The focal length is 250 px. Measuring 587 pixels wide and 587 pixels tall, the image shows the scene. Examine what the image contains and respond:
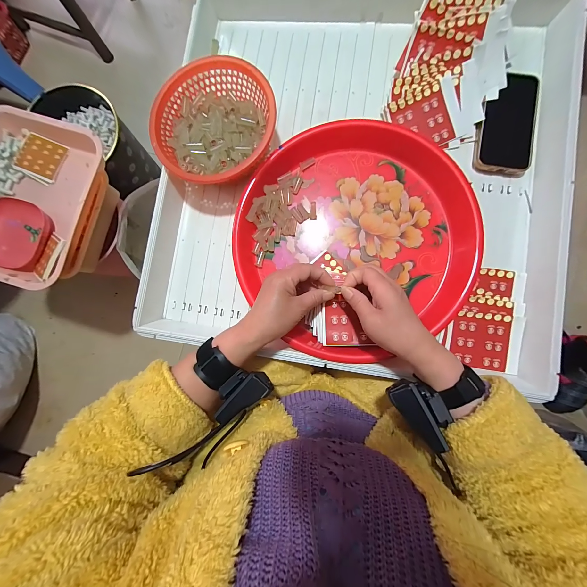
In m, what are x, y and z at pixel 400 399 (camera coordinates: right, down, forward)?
(0.110, 0.109, 0.258)

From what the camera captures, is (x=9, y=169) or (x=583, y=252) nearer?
(x=9, y=169)

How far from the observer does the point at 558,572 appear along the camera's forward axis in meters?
0.18

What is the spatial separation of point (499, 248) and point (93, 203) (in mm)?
756

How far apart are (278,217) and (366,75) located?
10.73 inches

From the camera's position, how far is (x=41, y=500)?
0.584 feet

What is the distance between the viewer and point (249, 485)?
175mm

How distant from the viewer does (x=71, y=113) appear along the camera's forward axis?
0.68 metres

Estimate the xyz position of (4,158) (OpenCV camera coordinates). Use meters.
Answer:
(-0.603, -0.282, 0.522)

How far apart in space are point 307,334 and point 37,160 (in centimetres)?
66.8

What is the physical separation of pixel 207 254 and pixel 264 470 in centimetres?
31.4

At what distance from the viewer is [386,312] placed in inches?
10.57

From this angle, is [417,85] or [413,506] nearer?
[413,506]

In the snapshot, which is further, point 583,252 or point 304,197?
point 583,252

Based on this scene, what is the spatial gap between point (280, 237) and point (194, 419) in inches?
10.38

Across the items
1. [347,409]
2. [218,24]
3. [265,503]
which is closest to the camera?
[265,503]

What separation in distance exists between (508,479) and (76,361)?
3.923 ft

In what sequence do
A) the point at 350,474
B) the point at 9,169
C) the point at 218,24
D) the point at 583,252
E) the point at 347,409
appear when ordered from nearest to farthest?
1. the point at 350,474
2. the point at 347,409
3. the point at 218,24
4. the point at 9,169
5. the point at 583,252

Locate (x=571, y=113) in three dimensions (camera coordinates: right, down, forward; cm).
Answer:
(37.8, -24.4, 34.1)

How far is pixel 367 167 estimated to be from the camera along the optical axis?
384 mm

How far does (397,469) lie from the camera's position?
21.9cm

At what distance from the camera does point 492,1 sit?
0.34 metres

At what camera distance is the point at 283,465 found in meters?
0.20
